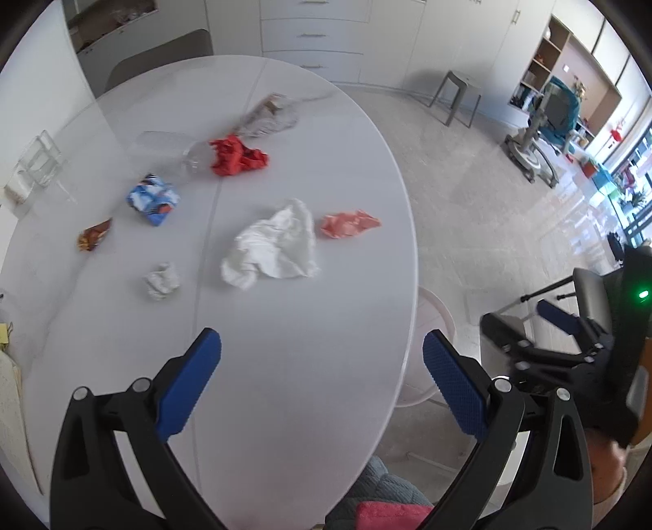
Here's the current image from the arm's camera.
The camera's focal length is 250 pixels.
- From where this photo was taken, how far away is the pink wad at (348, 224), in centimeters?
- roughly 26cm
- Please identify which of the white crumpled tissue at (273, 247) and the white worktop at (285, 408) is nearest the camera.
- the white worktop
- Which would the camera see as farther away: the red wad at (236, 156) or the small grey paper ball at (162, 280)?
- the red wad
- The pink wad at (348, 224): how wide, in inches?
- roughly 1in
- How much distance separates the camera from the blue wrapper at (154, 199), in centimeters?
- roughly 25cm
